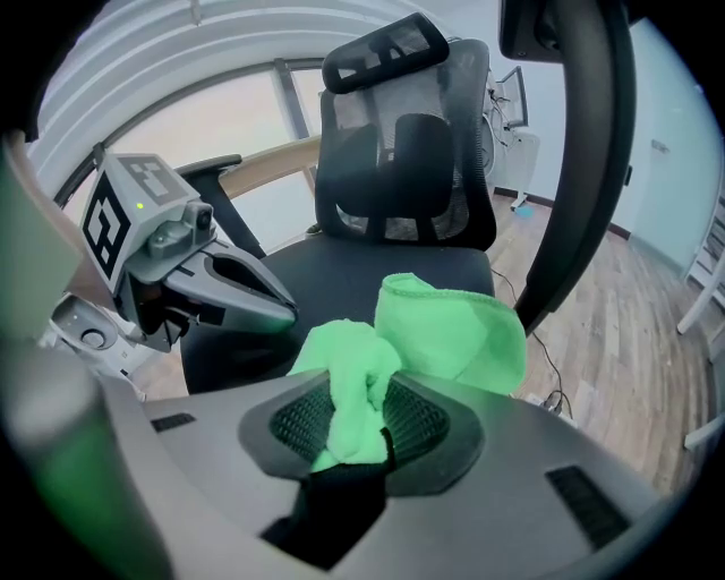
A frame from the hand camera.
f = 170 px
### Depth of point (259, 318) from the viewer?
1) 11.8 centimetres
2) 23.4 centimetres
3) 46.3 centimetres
1)

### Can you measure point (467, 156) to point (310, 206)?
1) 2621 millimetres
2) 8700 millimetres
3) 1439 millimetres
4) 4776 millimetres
3)

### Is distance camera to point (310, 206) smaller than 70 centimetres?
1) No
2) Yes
1)

